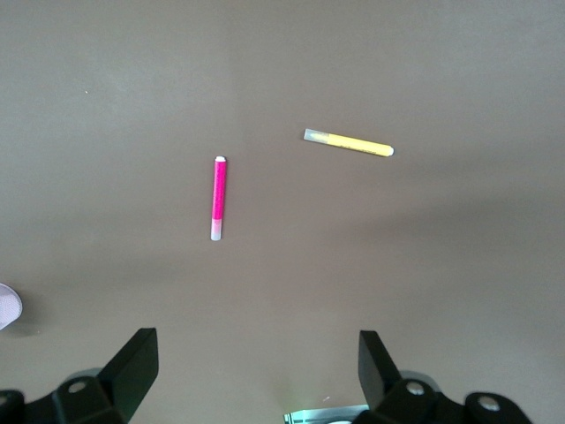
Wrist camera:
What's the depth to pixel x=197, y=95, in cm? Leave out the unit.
49.2

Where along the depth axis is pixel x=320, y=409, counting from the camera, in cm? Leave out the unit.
65.2

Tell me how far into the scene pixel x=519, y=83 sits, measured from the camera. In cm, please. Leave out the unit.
47.7

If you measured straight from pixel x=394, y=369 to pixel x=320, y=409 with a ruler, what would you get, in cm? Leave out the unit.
62.6

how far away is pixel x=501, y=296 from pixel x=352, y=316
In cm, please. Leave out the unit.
25.3

